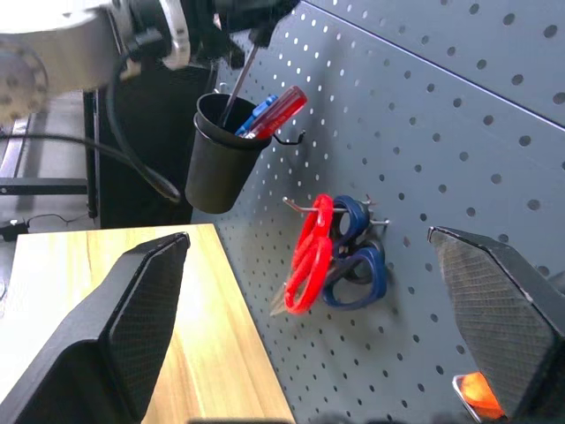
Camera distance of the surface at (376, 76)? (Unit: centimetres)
about 26.9 cm
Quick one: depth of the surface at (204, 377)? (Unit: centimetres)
about 40.7 cm
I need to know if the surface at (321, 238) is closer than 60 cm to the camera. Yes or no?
yes
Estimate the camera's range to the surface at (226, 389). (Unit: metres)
about 0.404 m
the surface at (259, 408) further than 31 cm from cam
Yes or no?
yes
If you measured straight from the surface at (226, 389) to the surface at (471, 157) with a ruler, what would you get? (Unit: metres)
about 0.357 m
